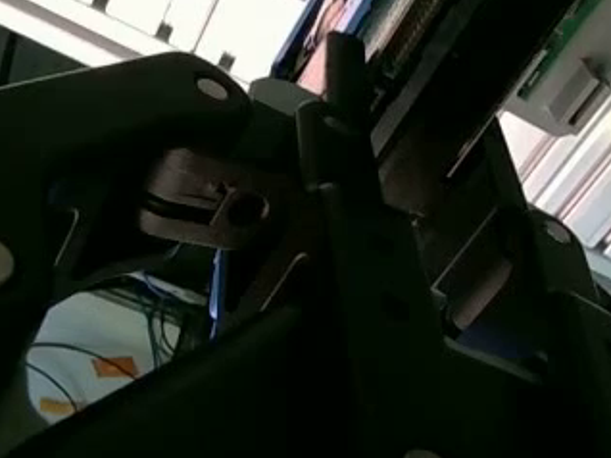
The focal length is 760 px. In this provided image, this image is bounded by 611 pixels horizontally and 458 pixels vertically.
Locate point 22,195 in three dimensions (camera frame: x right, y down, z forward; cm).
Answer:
(-3.0, -0.4, 8.2)

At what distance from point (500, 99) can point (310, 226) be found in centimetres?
5.3

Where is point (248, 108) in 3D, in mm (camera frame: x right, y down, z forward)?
(-8, -18, 113)

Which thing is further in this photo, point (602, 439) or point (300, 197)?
point (300, 197)

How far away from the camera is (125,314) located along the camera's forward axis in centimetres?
149.4

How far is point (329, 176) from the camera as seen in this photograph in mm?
104

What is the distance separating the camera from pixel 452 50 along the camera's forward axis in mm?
129

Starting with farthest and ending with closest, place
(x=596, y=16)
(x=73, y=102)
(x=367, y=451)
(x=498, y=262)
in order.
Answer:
(x=596, y=16) > (x=498, y=262) > (x=73, y=102) > (x=367, y=451)

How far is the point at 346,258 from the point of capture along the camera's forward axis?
0.089m

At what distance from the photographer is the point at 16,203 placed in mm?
80

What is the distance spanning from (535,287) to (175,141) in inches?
2.20

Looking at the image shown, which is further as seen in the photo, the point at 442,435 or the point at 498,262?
the point at 498,262

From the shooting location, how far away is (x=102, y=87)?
0.101m

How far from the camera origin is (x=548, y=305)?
10.2cm

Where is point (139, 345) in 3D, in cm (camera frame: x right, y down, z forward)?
(-32.5, 22.6, 154.0)

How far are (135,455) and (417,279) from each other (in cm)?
3.9

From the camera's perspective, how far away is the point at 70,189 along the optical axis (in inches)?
3.68

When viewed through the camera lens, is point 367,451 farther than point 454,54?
No

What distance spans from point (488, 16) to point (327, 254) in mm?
59

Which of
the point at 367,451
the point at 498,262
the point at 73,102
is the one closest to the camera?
the point at 367,451

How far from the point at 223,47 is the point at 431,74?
0.334 metres

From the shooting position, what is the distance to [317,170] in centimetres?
10.5

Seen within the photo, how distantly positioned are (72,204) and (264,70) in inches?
14.55
